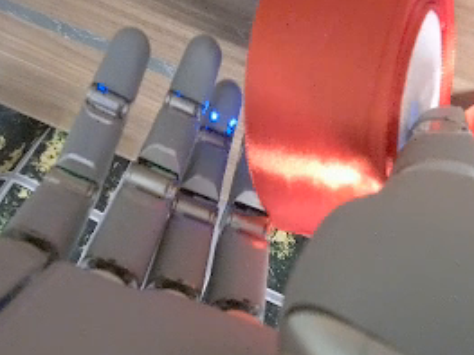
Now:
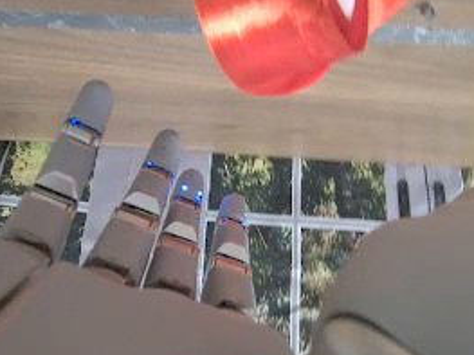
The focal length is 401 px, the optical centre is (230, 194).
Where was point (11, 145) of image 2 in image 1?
[50, 130]
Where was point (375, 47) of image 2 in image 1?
hidden
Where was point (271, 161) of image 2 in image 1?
[294, 236]
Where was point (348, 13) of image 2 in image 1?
moved
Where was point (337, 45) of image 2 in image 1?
moved
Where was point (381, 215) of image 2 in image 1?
hidden
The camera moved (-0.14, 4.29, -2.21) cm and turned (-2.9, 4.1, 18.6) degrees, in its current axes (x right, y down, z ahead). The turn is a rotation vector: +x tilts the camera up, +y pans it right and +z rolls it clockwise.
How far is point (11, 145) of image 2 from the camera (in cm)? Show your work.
Same point in image 1: (50, 130)
Lens distortion: small, but non-square pixels can throw off triangulation
Estimated depth ≈ 54.2 cm
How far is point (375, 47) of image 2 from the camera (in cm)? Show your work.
Same point in image 1: hidden, so can't triangulate
Estimated depth ≈ 30.0 cm
